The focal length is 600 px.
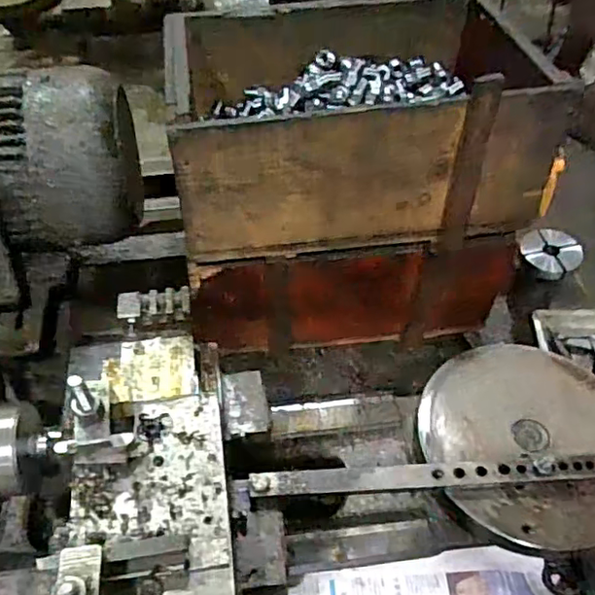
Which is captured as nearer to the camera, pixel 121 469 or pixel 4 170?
pixel 121 469

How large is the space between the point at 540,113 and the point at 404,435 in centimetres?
31.3

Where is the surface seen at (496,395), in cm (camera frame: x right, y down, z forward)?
(17.9, 8.9, 54.5)

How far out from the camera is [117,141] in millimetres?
627

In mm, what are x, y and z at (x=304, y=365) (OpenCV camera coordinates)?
(9, 85, 743)

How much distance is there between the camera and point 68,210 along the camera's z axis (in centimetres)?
62.5

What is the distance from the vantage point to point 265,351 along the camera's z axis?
29.05 inches

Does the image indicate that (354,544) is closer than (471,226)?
Yes

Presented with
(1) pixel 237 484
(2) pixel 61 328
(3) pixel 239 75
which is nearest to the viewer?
(1) pixel 237 484

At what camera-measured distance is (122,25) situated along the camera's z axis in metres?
1.159

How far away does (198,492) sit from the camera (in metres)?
0.423

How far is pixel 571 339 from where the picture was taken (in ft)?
2.439

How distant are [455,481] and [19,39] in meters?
1.309

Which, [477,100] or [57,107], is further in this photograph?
[57,107]

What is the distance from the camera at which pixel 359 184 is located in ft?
1.849

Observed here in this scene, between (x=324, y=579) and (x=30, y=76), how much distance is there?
57.9cm

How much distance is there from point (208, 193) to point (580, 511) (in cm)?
41.0

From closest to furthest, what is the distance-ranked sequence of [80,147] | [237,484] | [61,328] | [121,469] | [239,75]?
[121,469]
[237,484]
[80,147]
[239,75]
[61,328]

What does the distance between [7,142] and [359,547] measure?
50.6cm

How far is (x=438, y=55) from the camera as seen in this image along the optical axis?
2.368 feet

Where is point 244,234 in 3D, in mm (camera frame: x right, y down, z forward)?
(-52, -60, 585)

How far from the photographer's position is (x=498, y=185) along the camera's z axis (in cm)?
59.6

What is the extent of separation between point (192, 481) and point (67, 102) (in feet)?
1.314
